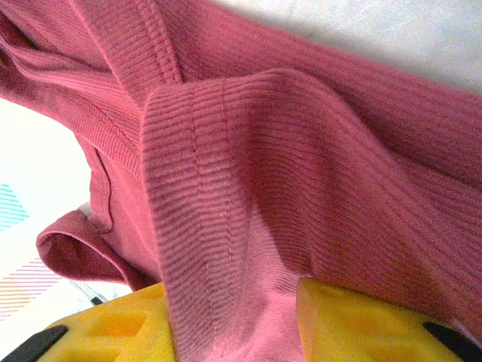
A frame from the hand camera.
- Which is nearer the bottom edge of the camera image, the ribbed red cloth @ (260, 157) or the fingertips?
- the fingertips
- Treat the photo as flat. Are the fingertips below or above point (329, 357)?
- above
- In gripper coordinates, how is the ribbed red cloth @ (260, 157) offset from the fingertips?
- 0.4 cm to the right; 4.6 cm up; 0.2 cm back
